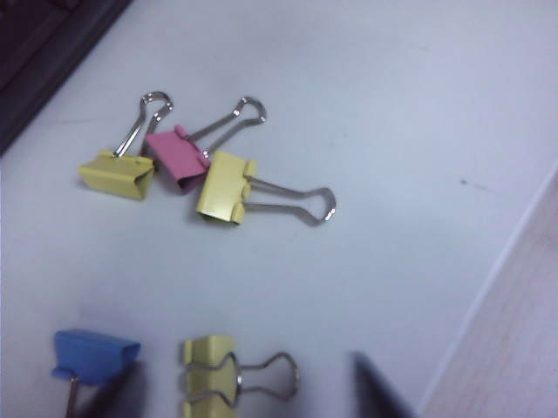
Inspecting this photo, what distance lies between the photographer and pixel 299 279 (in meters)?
0.135

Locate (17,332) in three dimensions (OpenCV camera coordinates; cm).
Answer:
(-9.6, 4.4, 14.2)

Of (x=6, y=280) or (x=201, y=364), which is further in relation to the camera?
(x=6, y=280)

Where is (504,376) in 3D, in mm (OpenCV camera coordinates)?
(84, 65, 154)

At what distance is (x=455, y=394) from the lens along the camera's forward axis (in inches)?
6.06

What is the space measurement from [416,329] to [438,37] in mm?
115

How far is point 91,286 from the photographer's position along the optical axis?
0.144 metres

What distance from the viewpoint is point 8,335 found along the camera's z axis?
5.58 inches

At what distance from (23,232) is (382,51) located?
0.160m

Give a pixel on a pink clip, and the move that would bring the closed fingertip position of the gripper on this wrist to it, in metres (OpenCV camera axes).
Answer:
(176, 157), offset (-0.032, -0.058, 0.054)

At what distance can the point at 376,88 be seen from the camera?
0.157m

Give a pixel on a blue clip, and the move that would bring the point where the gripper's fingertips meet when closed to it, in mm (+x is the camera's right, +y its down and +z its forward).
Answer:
(94, 353), offset (-54, 9, 35)

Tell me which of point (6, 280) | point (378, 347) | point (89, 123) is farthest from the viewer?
point (89, 123)

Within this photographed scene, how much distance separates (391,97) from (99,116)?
0.398 feet

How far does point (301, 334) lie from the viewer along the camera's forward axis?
0.421ft

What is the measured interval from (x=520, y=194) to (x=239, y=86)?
11.4 centimetres

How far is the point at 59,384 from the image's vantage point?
13.3 cm

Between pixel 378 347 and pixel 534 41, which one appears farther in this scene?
pixel 534 41

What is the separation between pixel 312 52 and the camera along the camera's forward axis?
0.547ft

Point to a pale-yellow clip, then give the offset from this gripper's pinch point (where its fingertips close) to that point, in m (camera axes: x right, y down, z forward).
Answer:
(210, 383), offset (-0.014, 0.017, 0.030)
